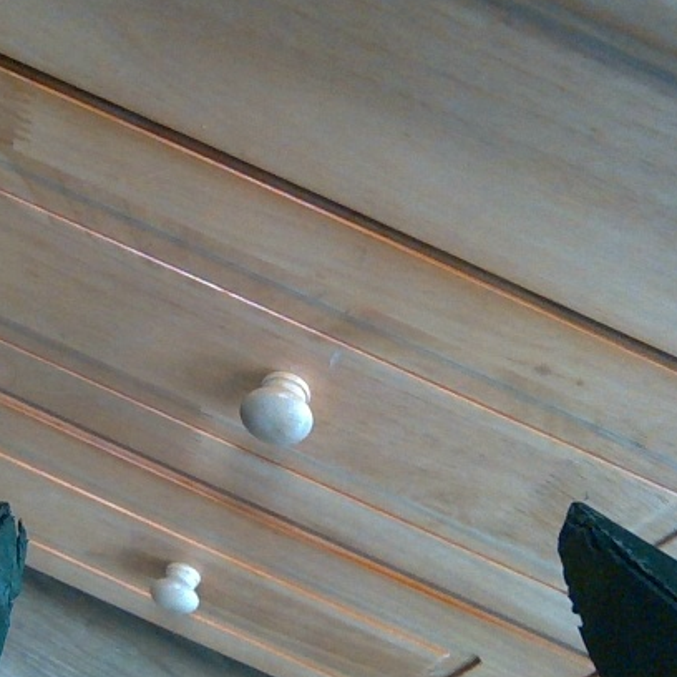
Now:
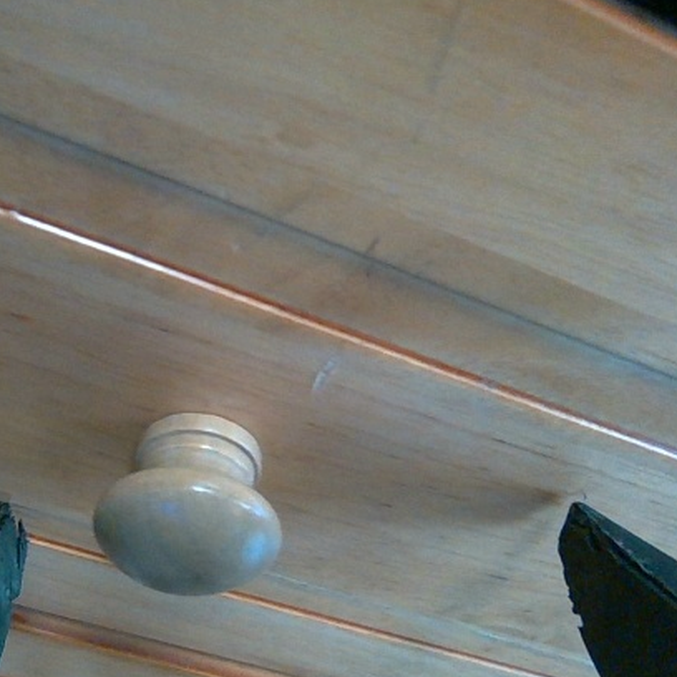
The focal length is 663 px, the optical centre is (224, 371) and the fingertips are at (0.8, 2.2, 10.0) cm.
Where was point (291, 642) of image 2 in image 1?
[326, 511]
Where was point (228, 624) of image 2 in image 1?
[294, 495]
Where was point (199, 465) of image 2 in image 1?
[282, 387]
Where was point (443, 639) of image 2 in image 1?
[405, 514]
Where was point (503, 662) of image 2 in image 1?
[440, 535]
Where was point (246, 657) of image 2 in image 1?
[303, 521]
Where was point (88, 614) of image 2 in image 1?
[225, 483]
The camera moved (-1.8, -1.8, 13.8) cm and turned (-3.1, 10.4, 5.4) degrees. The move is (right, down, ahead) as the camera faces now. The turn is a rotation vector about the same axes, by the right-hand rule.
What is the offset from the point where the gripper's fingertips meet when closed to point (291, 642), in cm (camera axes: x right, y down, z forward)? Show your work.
Match in image 1: (326, 511)
Lens distortion: small
With the camera's turn undone = (326, 511) rotated by (3.1, -10.4, -5.4) degrees = (215, 468)
Disparity in y = 468 − 642 = -174 px
Pixels from centre = 468 − 371 = 97 px
Depth = (focal length × move down − pixels from centre × move ahead) / disparity = (663 × (-1.8) − 97 × 13.8) / (-174) = (-1193.4 − 1338.6) / (-174) = -2532 / (-174) = 14.6 cm
Right of the camera = (x − centre x) × depth / focal length = (291 − 224) × 14.6 / 663 = 1.5 cm
Down from the camera = (y − centre y) × depth / focal length = (642 − 371) × 14.6 / 663 = 6.0 cm
From the fingertips = (right, down, depth) − fingertips = (1.5, 6.0, 14.6) − (0.8, 2.2, 10.0) = (0.7, 3.8, 4.6) cm
If I closed now, would that point be between the fingertips? no
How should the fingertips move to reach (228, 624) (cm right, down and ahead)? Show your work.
Match in image 1: (294, 495)
Lens distortion: small
With the camera's turn undone = (294, 495) rotated by (3.1, -10.4, -5.4) degrees = (183, 456)
Disparity in y = 456 − 624 = -168 px
Pixels from centre = 456 − 371 = 85 px
Depth = (focal length × move down − pixels from centre × move ahead) / disparity = (663 × (-1.8) − 85 × 13.8) / (-168) = (-1193.4 − 1173) / (-168) = -2366.4 / (-168) = 14.1 cm
Right of the camera = (x − centre x) × depth / focal length = (228 − 224) × 14.1 / 663 = 0.1 cm
Down from the camera = (y − centre y) × depth / focal length = (624 − 371) × 14.1 / 663 = 5.4 cm
From the fingertips = (right, down, depth) − fingertips = (0.1, 5.4, 14.1) − (0.8, 2.2, 10.0) = (-0.7, 3.2, 4.1) cm
If I closed now, would that point be between the fingertips? no
